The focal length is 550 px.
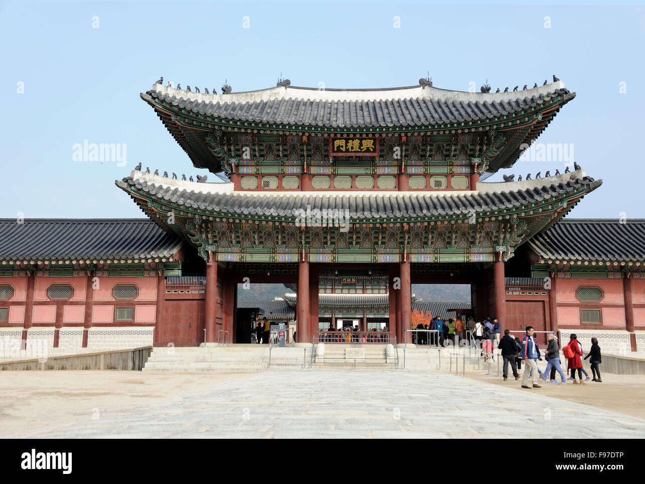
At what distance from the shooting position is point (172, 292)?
24232mm

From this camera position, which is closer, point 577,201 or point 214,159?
point 577,201

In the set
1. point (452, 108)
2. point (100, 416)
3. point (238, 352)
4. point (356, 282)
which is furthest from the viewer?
point (356, 282)

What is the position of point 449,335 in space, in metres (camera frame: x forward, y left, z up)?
(27.42, -6.31, -4.63)

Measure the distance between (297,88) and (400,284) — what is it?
1189cm

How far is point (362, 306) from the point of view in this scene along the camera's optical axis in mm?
47502

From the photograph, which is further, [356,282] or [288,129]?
[356,282]

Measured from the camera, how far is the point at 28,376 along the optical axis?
16.4m

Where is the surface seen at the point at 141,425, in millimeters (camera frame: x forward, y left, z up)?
(6788, 2220, -2248)

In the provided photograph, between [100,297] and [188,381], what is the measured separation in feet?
35.4

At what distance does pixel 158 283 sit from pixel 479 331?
13.8m

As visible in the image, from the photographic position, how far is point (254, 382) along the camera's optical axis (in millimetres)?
14023

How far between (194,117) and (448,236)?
11827mm

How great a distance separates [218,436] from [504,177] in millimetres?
21675

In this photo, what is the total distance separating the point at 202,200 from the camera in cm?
2373

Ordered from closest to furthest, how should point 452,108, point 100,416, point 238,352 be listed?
1. point 100,416
2. point 238,352
3. point 452,108

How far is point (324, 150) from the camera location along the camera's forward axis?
25234 millimetres

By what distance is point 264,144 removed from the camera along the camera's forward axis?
82.3 feet

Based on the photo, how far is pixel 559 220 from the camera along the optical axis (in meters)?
26.1

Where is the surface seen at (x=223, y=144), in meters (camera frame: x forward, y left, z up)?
(25.06, 4.49, 4.39)

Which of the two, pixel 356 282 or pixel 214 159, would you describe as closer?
pixel 214 159

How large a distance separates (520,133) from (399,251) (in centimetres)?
763
